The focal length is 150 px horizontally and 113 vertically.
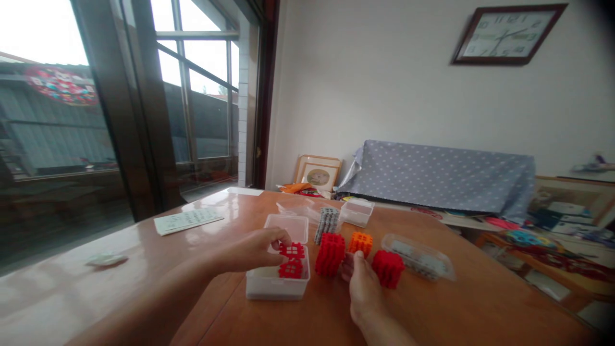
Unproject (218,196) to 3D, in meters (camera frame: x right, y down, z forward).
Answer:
(-0.513, 0.140, 0.868)

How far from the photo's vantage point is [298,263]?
380 millimetres

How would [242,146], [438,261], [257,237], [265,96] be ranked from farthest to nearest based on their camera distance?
[242,146]
[265,96]
[438,261]
[257,237]

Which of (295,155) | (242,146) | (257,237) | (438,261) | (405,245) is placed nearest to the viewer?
(257,237)

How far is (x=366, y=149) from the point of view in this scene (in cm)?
136.8

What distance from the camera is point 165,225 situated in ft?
1.725

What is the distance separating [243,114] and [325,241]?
161.2cm

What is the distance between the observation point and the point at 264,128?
4.788 ft

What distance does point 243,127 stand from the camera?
149.4cm

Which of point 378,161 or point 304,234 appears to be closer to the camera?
point 304,234

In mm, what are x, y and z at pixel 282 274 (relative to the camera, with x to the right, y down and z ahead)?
(-60, 292, 347)

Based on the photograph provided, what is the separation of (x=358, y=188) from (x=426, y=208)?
729mm

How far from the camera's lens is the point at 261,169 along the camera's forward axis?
5.328ft

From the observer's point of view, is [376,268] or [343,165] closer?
[376,268]

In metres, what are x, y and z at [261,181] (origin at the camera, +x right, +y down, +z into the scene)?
(-0.528, 0.065, 1.690)

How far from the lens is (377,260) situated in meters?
0.385

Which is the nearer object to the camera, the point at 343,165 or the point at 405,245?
the point at 405,245

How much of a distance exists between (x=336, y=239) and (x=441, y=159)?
4.924 feet

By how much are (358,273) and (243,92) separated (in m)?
1.819

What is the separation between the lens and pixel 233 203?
78.1 cm

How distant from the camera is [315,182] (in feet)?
5.663

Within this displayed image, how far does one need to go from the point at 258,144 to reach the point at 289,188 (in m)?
0.663

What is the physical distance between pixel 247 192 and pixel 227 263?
702mm
